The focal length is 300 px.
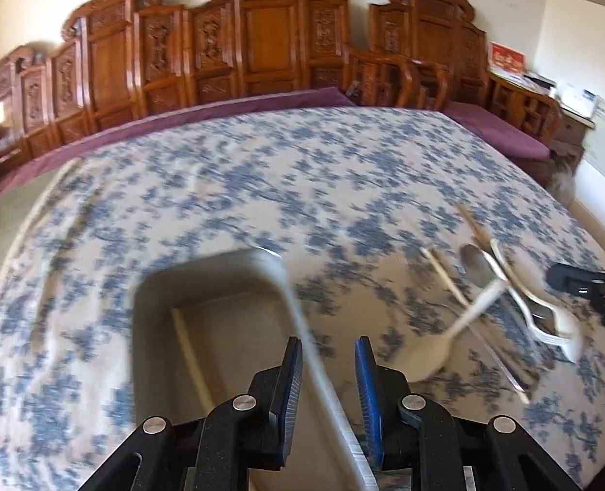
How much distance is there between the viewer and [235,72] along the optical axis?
1.097m

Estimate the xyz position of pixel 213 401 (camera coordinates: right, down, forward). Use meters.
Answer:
(-0.069, 0.114, 0.194)

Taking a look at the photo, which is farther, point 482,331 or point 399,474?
point 482,331

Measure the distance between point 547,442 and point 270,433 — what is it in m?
0.252

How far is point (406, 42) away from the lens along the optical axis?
113.7 centimetres

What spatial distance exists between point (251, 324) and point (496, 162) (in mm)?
569

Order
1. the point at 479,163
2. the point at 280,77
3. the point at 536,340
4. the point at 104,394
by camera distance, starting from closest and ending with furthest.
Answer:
the point at 104,394 → the point at 536,340 → the point at 479,163 → the point at 280,77

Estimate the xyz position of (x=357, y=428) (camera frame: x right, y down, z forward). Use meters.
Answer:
(0.037, 0.129, 0.180)

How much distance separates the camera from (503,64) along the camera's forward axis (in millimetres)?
1205

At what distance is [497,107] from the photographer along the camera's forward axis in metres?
1.215

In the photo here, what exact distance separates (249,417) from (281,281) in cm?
17.5

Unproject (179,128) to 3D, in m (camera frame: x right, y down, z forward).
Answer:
(-0.279, -0.265, 0.599)

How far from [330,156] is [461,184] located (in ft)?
0.710

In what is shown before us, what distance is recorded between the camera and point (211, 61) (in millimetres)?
1051

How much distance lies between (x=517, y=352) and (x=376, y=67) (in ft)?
3.274

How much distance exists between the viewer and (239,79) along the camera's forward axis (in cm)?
111.5

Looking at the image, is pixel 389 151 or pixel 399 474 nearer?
pixel 399 474

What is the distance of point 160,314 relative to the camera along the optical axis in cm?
23.2

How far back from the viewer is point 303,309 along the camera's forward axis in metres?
0.257

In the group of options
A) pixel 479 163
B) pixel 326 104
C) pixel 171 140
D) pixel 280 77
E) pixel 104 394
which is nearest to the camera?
pixel 104 394

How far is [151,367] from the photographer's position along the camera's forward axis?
190 millimetres

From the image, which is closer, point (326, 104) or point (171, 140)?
point (171, 140)

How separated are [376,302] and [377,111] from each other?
57.6cm
